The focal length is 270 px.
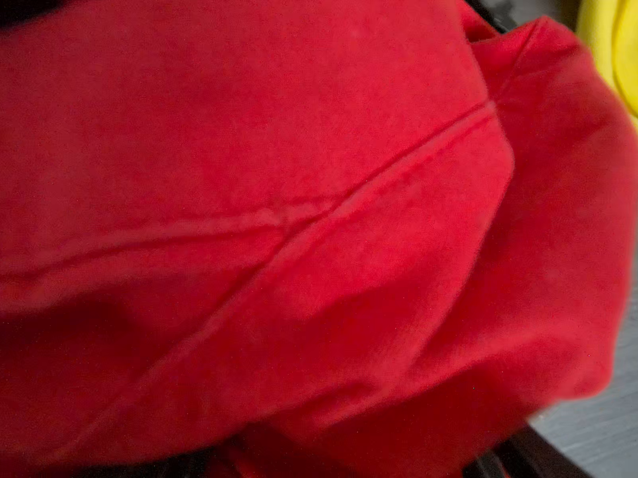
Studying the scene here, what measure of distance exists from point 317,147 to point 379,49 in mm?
28

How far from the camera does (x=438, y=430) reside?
2.35 inches

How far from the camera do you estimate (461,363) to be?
6.4cm

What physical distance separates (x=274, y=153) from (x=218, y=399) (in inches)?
2.12

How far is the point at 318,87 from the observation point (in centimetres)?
6.1

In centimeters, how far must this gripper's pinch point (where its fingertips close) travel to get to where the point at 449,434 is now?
4.6

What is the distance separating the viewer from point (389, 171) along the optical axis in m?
0.06

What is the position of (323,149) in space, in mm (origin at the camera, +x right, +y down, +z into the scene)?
(1, -19, 60)

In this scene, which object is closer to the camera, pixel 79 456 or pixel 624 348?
pixel 79 456

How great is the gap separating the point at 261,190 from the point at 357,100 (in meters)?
0.03

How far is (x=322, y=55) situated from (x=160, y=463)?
9.2 cm

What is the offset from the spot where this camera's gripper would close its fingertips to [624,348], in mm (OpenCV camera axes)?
(203, 22, 80)

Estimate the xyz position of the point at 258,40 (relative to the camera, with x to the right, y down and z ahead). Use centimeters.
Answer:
(-1.4, -4.4, 6.2)

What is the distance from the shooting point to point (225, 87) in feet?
0.20

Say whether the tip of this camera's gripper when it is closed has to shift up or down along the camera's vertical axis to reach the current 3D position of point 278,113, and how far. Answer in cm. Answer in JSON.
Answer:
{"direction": "up", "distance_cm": 7.4}

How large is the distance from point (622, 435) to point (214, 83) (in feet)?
0.96

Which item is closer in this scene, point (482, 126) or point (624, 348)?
point (482, 126)

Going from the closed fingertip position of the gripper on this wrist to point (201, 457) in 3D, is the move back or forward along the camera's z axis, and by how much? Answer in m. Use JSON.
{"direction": "back", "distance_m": 0.036}

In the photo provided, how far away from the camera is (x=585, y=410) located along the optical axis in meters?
0.17

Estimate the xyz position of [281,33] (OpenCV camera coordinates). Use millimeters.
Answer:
(-9, -45, 61)

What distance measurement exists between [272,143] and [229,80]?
0.058 ft

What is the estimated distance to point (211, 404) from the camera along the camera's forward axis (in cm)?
6.2

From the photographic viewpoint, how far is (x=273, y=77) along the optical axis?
61mm

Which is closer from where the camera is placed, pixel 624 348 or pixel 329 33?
pixel 329 33

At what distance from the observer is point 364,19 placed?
0.204 feet
